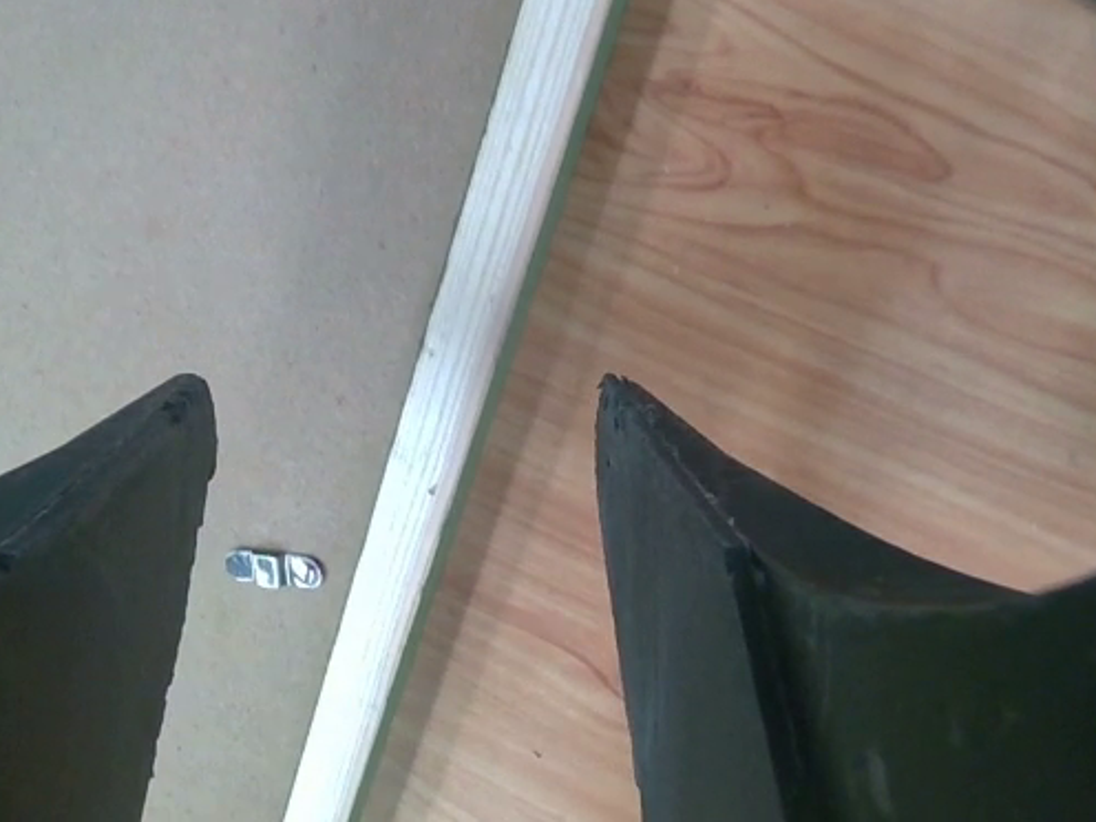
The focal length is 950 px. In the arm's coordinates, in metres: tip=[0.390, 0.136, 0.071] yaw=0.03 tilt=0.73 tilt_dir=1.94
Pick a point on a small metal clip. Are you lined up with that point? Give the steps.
Small metal clip: pixel (255, 566)
Going straight down, the gripper lands at: (475, 325)
Gap right in the picture ≈ -0.056 m
Gap up in the picture ≈ -0.064 m
Picture right, in the arm's axes = (cos(yaw), sin(yaw)) = (cos(0.03), sin(0.03)) = (1.000, 0.030)
Picture up, in the arm's axes = (-sin(yaw), cos(yaw)) = (-0.030, 1.000)
Move = gap right * picture right + gap up * picture up = -0.056 * (1.000, 0.030) + (-0.064) * (-0.030, 1.000) = (-0.054, -0.066) m
New position = tip + move = (0.390, 0.136) + (-0.054, -0.066) = (0.336, 0.070) m
Distance to move = sqrt((-0.054)^2 + (-0.066)^2) = 0.085 m
Lined up (within 0.02 m)? 0.085 >= 0.02, so no
